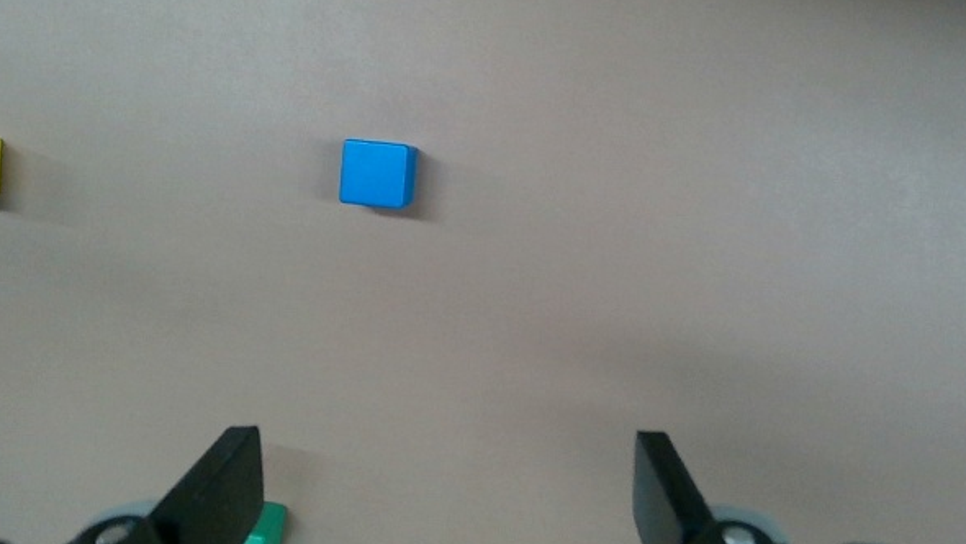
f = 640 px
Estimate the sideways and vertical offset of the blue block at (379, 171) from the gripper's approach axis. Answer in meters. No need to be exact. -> 0.08 m left; 0.06 m up
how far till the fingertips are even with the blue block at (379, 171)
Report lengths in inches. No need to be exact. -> roughly 13 in
